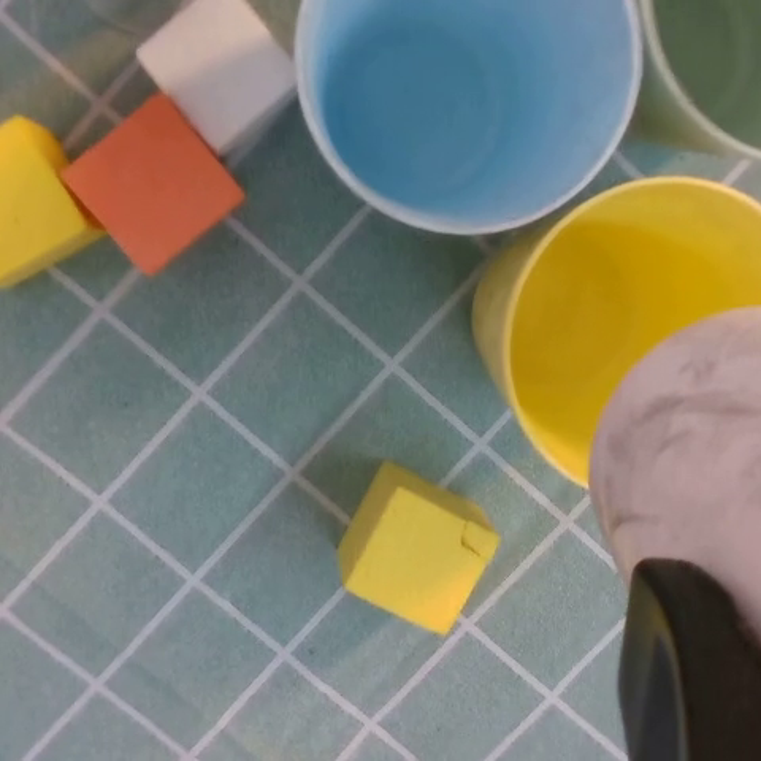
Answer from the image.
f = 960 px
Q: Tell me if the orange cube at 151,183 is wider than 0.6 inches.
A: yep
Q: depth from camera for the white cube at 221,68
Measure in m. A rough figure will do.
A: roughly 0.27 metres
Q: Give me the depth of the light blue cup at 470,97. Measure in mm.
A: roughly 301 millimetres
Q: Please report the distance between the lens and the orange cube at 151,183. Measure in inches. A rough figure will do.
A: roughly 10 inches
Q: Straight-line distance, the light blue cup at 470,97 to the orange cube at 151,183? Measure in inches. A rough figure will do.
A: roughly 4 inches
